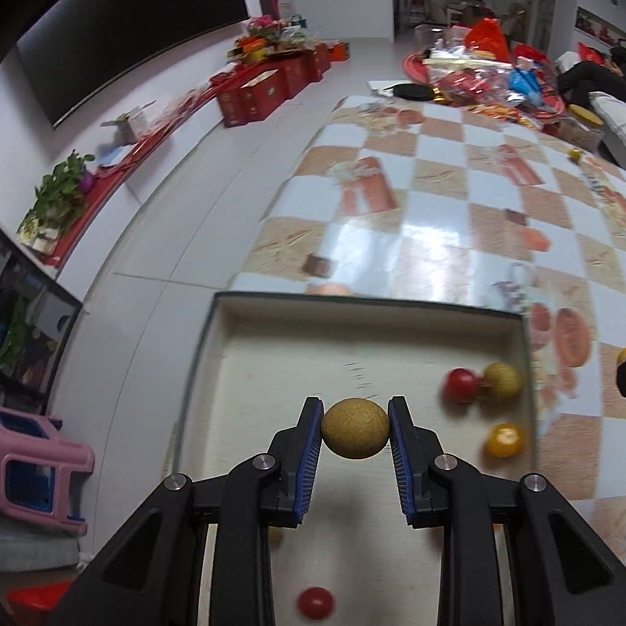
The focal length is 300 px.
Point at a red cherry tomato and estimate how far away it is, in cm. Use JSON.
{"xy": [462, 385], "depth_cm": 16.9}
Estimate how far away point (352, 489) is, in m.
0.161
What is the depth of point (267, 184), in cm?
115.7
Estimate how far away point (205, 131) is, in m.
1.328
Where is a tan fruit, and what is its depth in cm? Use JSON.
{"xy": [501, 381], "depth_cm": 16.5}
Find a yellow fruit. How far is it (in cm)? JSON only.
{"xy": [505, 439], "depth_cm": 15.3}
